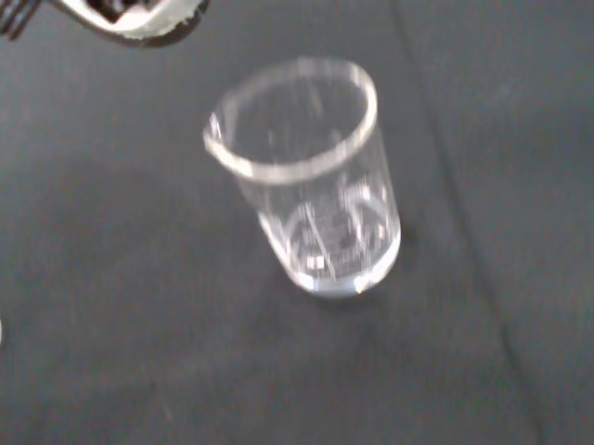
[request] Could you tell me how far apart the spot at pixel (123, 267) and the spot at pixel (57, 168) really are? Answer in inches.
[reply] 4.9 inches
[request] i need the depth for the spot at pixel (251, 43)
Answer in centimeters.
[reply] 44.7 centimeters
